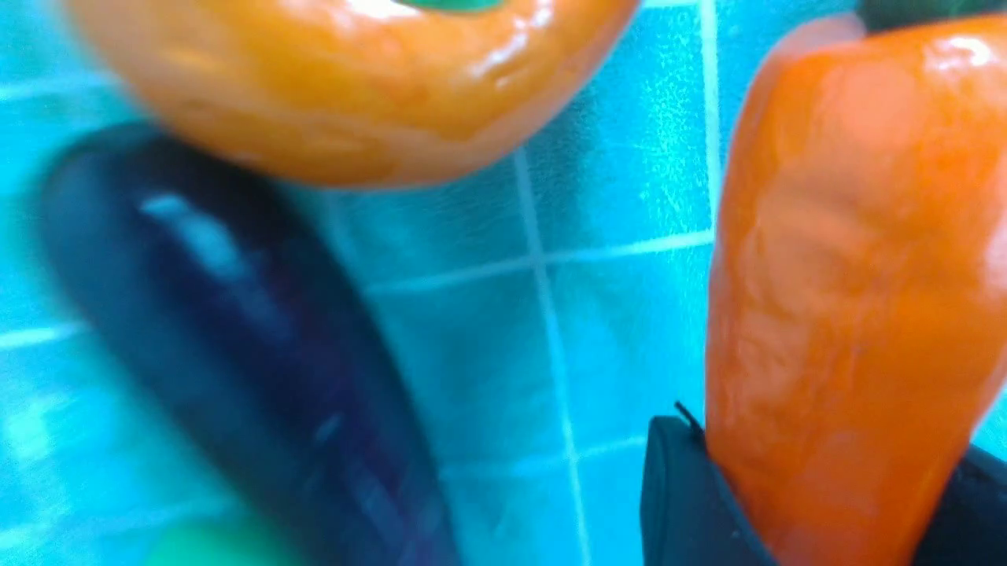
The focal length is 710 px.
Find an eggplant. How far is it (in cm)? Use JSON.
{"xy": [204, 281], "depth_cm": 12.2}
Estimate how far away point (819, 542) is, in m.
0.092
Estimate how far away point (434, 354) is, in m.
0.165
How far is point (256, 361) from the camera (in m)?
0.129
